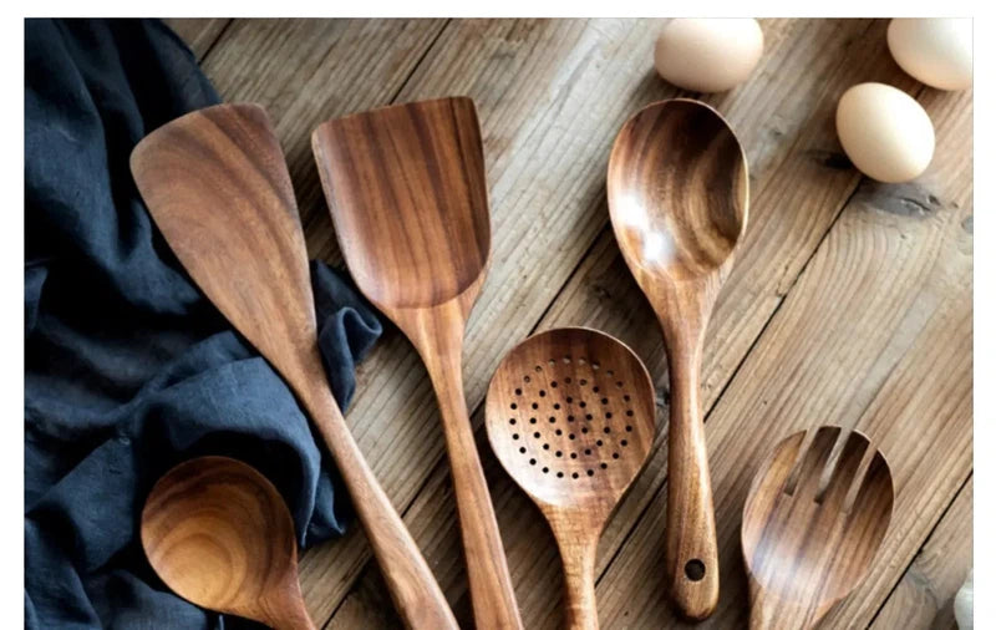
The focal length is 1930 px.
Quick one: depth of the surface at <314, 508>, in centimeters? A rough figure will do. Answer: 89 centimeters
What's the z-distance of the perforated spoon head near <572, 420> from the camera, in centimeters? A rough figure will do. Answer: 91 centimeters
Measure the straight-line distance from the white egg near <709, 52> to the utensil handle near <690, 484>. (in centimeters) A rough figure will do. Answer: 21 centimeters
